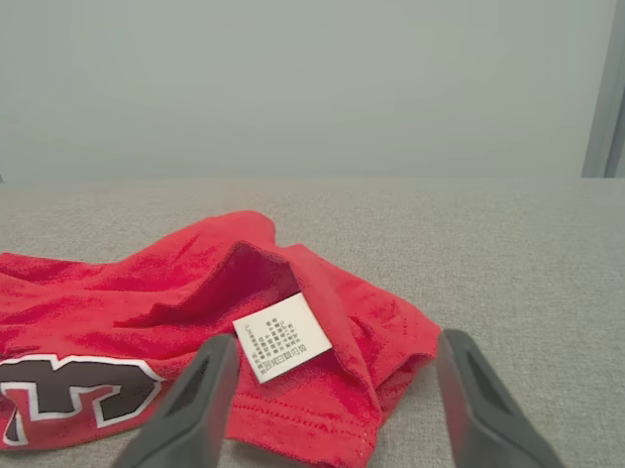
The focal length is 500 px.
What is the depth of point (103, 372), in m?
0.195
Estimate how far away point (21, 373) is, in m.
0.195
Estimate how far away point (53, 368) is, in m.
0.194
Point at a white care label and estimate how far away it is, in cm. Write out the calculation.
Location: (278, 332)
Endpoints: (267, 307), (296, 366)
Apparent span = sqrt((296 - 267)^2 + (366 - 307)^2) = 66 px
True span ≈ 2.5 cm
Distance = focal length * true span / apparent span = 500 * 2.5 / 66 = 18.9 cm
